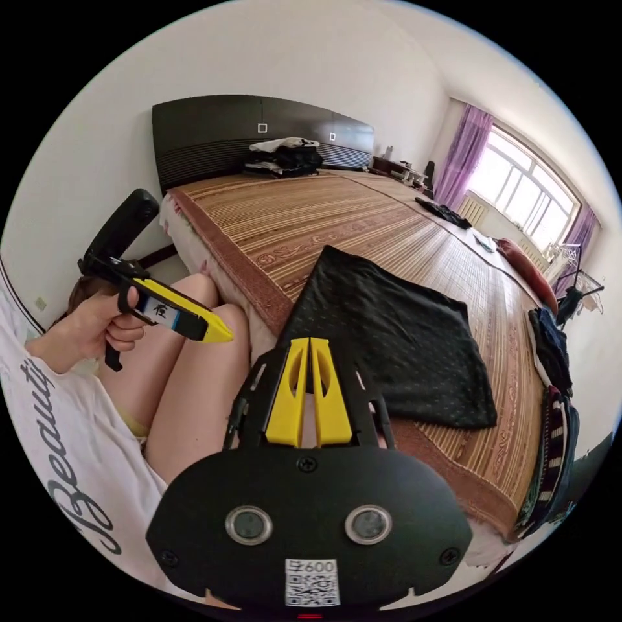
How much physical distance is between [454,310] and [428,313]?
0.11 m

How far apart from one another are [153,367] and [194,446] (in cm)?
15.4

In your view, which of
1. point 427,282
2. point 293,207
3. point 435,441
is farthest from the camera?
point 293,207

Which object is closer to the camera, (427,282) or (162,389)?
(162,389)

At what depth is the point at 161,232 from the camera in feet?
3.46

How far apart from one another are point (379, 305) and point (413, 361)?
0.13m

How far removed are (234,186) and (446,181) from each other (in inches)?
178.62

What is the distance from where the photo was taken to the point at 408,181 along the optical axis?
1.86 metres

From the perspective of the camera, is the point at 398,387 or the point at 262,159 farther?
the point at 262,159

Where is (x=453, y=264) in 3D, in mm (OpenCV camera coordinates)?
(599, -213, 585)

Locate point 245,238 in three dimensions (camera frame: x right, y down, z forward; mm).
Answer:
(-172, -221, 467)

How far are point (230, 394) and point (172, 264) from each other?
4.863 feet

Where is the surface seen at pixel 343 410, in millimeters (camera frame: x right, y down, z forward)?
(15, 37, 67)

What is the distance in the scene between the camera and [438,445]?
0.21 m

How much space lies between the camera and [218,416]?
24.3cm

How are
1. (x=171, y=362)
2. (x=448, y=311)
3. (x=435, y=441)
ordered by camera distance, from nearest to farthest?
(x=435, y=441), (x=171, y=362), (x=448, y=311)

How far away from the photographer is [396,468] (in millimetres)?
40

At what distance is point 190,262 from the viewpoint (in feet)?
1.69

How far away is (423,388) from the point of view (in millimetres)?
269

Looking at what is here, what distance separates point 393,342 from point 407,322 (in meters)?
0.07

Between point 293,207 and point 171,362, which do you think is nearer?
point 171,362

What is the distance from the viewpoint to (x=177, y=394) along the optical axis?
0.792ft

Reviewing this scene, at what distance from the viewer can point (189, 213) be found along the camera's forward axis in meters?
0.53
